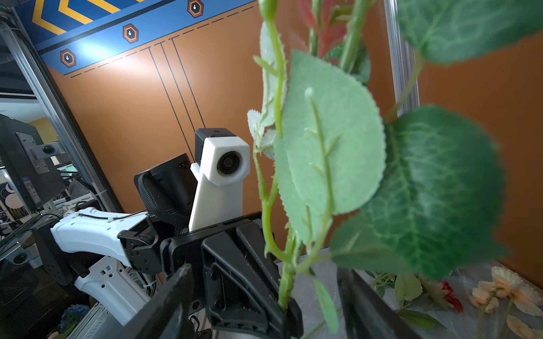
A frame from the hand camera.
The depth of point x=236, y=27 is 53.2 cm.
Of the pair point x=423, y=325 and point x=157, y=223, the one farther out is point x=423, y=325.
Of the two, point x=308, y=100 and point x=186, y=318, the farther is point x=186, y=318.
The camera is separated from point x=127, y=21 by 52.4 cm.
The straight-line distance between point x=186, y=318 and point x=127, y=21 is 70.8 cm.
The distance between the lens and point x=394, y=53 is 55.8 cm.
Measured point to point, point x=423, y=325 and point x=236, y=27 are 79.2 cm apart.
